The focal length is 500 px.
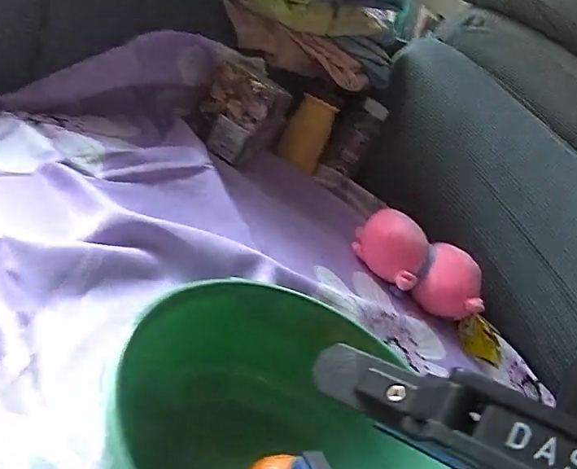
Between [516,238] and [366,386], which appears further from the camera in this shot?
[516,238]

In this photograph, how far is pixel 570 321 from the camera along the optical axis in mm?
628

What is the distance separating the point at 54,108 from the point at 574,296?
0.727 metres

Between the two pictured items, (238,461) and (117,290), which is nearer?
(238,461)

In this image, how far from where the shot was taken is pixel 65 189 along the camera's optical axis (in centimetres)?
39.4

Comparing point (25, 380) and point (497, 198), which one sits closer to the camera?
point (25, 380)

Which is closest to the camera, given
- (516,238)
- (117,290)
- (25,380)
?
(25,380)

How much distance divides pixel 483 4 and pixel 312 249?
76.3 cm

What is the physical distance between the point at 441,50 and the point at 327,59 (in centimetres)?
30.3

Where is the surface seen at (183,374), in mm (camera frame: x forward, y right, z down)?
(277, -60, 81)

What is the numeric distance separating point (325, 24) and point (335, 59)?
0.187 ft

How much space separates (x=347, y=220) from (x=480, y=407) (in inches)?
23.25

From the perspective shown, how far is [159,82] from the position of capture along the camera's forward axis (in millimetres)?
604

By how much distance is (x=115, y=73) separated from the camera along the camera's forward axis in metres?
0.557

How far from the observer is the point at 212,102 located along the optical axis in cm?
63.0

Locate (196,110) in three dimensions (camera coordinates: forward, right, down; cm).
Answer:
(64.4, -11.4, -16.6)

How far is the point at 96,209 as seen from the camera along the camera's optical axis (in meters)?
0.378

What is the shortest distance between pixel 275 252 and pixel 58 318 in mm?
259

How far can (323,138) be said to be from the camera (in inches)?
30.47

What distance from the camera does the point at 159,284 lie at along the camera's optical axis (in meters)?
0.366

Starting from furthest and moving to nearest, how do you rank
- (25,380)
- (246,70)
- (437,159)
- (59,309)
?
(437,159) → (246,70) → (59,309) → (25,380)

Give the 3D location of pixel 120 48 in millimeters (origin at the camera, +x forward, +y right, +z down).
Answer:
(554, -187, -232)

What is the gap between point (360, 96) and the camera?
78.7cm
